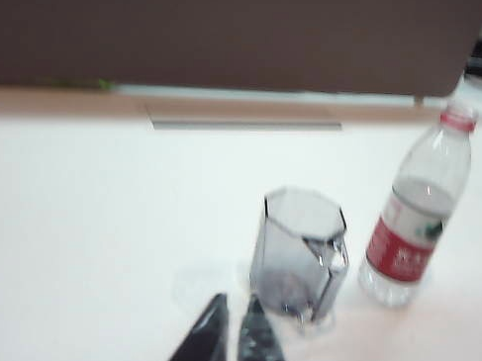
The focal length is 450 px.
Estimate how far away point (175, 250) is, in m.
0.48
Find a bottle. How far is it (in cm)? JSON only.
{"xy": [428, 185], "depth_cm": 41.9}
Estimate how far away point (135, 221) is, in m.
0.51
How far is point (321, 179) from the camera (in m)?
0.69
